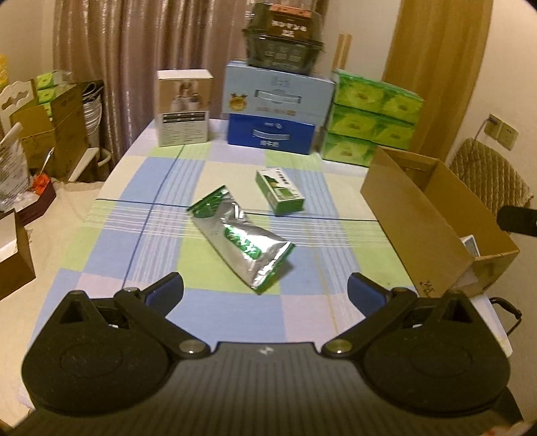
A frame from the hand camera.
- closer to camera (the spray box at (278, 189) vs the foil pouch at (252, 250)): the foil pouch
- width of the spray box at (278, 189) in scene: 6.2 cm
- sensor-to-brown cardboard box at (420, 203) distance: 37.1 cm
